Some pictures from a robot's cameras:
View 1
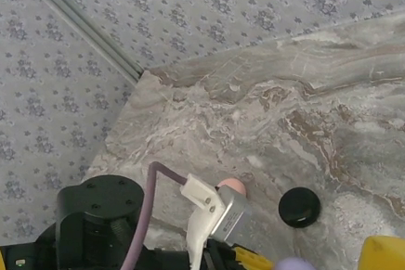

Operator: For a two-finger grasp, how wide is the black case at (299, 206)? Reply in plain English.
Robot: The width across the black case at (299, 206) works out to 4.8 cm.
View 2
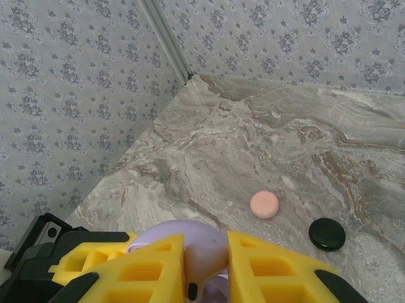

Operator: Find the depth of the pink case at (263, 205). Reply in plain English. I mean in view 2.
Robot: The distance between the lens and the pink case at (263, 205) is 42.3 cm.
